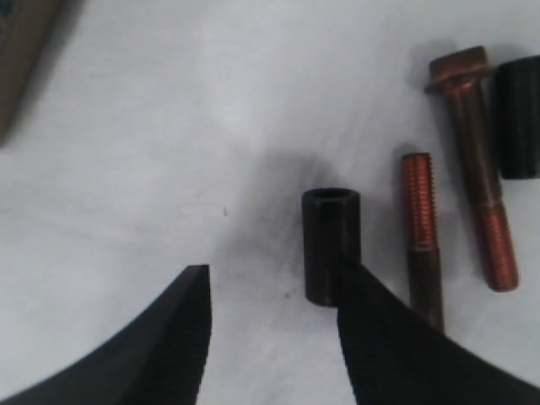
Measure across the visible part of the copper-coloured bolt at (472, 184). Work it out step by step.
Physical size ≈ 6.3 cm
Opposite edges: (456, 53), (481, 257)
Size in pixels = √((481 − 456)² + (257 − 53)²) = 206 px
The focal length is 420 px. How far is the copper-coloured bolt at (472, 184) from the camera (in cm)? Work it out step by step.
Depth = focal length × physical size ÷ size in pixels = 420 × 6.3 ÷ 206 = 12.8 cm
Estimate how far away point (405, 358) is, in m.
0.072
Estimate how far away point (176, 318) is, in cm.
8.6
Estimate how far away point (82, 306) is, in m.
0.146
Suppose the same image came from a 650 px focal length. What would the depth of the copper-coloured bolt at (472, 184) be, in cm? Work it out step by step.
Depth = focal length × physical size ÷ size in pixels = 650 × 6.3 ÷ 206 = 19.9 cm
